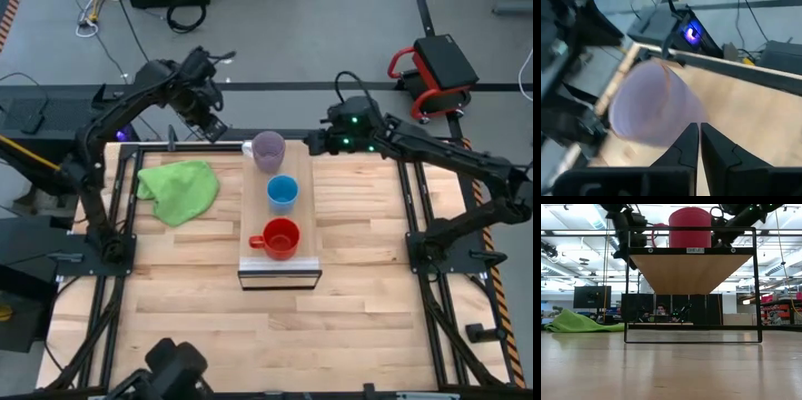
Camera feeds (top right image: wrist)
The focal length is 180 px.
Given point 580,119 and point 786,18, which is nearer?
point 580,119

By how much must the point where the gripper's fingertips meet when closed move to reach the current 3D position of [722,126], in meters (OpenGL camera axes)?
(0.048, -0.017, -0.118)

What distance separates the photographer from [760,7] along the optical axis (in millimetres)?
1535

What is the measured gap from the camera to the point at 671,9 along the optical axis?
41.40 inches

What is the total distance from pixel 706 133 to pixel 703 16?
7.037 ft

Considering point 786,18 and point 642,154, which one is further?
point 786,18

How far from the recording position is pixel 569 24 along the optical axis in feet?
0.827

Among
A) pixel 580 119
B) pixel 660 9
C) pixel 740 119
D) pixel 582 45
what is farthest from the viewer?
pixel 660 9

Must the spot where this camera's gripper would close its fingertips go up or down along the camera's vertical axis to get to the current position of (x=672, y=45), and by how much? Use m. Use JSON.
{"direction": "up", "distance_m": 0.186}

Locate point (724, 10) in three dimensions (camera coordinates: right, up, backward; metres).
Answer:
(0.557, 0.913, -1.811)

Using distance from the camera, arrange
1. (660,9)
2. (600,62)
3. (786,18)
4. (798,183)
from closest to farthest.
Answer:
(798,183) → (660,9) → (786,18) → (600,62)

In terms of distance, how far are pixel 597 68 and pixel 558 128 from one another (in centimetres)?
217.6

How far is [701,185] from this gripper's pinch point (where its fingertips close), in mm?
137

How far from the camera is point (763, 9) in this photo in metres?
1.503

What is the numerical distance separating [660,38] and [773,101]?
0.880 metres

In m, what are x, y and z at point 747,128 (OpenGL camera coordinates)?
(0.091, -0.036, -0.205)

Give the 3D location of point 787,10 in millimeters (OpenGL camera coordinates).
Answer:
(929, 698, -1349)

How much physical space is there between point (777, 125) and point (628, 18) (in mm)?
2832

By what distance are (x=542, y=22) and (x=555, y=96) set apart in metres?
0.784

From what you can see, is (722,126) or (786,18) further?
(786,18)

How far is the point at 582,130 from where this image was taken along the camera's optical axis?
60.0 centimetres

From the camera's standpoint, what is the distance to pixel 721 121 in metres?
0.230

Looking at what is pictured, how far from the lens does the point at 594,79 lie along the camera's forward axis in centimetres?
245.4

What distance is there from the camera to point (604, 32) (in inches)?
11.22

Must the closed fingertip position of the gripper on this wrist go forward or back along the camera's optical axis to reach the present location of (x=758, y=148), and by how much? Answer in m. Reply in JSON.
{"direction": "forward", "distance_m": 0.079}

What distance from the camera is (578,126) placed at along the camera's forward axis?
1.931 feet

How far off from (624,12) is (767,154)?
10.168 feet
